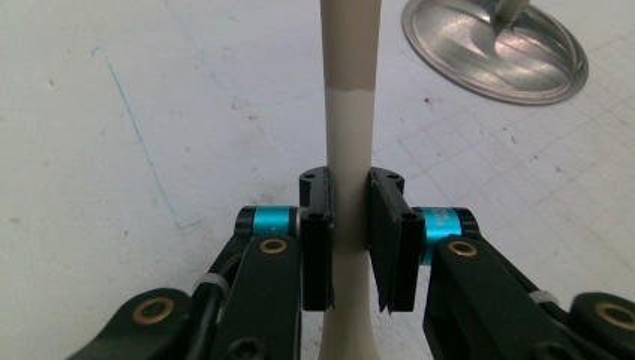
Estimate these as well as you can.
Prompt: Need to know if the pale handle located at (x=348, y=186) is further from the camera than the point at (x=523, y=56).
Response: No.

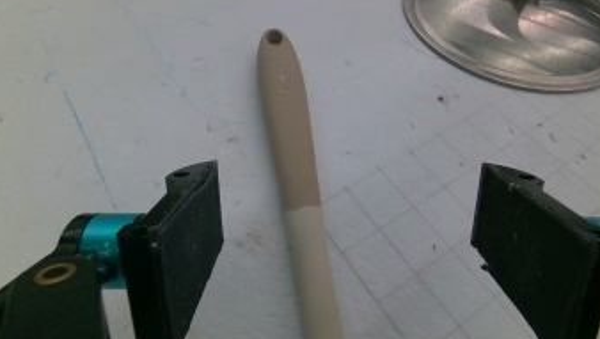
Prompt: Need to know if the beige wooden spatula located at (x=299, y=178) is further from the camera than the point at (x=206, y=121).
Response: No.

